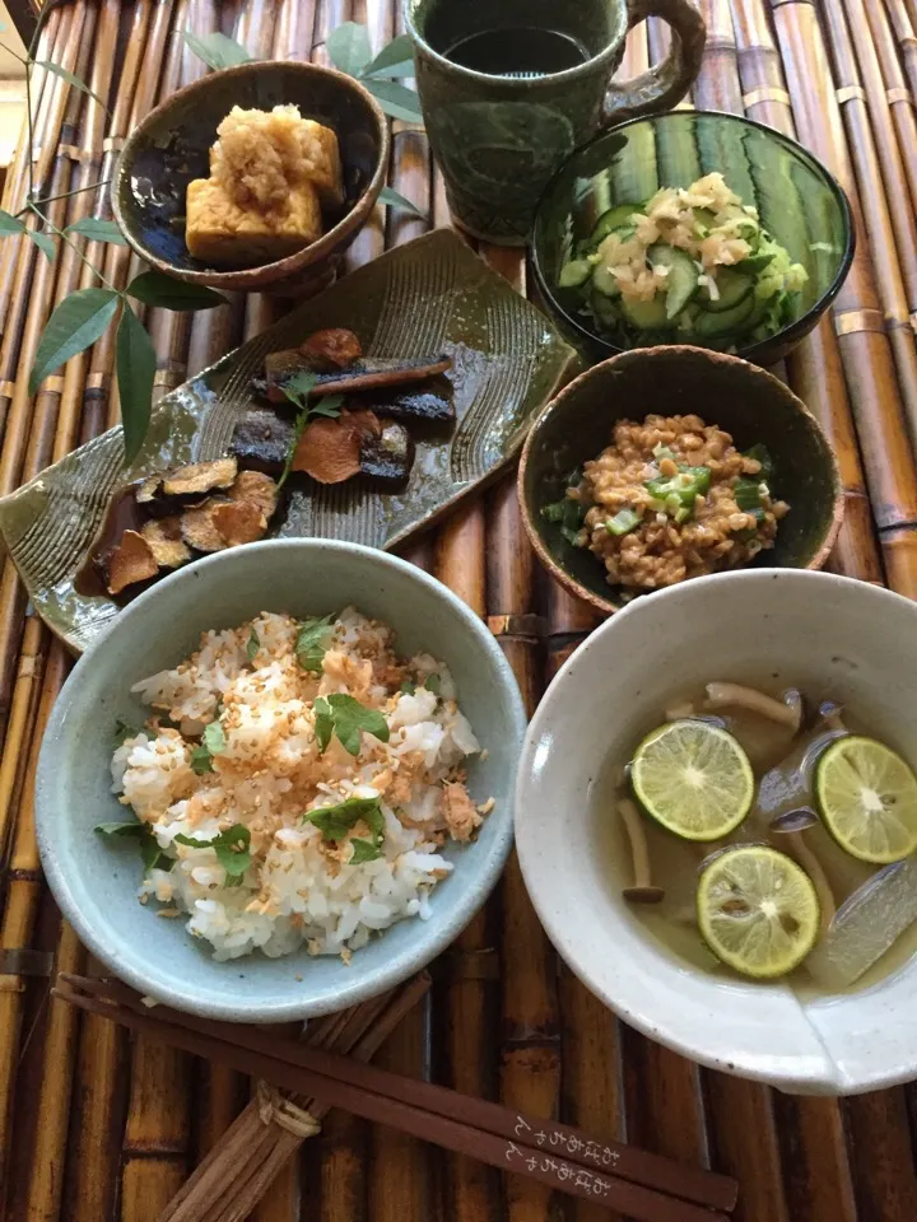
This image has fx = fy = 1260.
Query: Give me the width of the brown ceramic bowl located at (679, 396), please. Report lengths in millimeters. Format: JSON
Result: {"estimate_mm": 109}
Query: How far is the wooden chopstick located at (452, 1106) from the mitsuba leaf garnish located at (347, 722)? Report lengths in millimeters. Format: JSON
Result: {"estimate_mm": 128}
Query: Judging from the image, how far is the brown ceramic bowl located at (679, 396) from the glass bowl of cucumber salad located at (693, 238)? Report lengths in millimeters. Format: JSON
Result: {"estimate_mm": 57}
